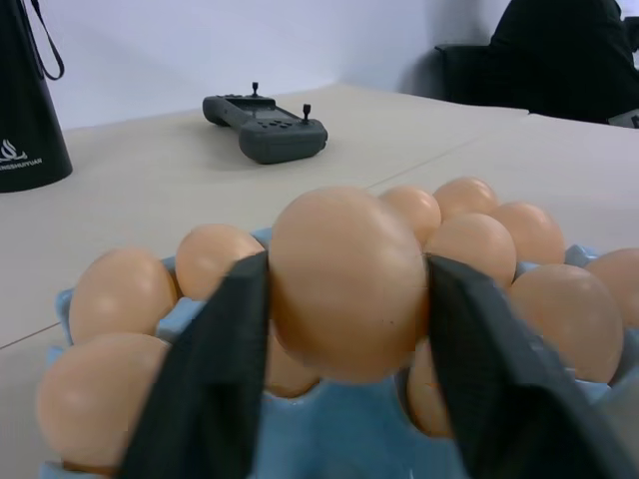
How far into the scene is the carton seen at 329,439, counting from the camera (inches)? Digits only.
4.3
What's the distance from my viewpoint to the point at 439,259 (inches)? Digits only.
3.7
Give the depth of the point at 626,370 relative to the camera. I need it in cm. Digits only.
14.1
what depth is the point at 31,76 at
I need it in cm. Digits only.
33.6
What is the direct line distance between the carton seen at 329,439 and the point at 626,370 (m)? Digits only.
0.114
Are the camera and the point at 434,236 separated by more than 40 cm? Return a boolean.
False
